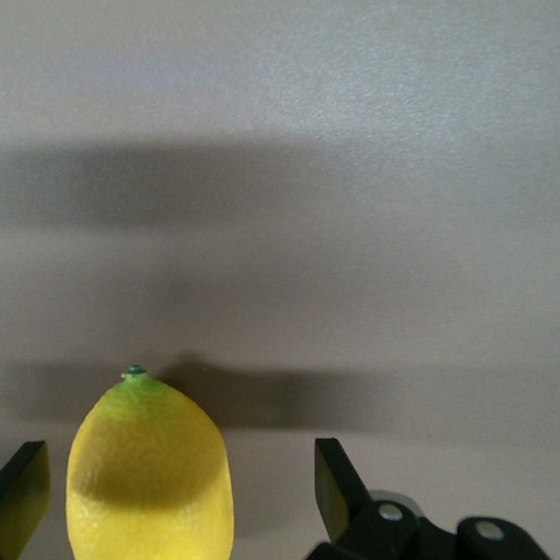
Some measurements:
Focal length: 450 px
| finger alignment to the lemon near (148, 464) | 1.1cm left and 0.2cm down |
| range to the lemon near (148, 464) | 15.5cm |
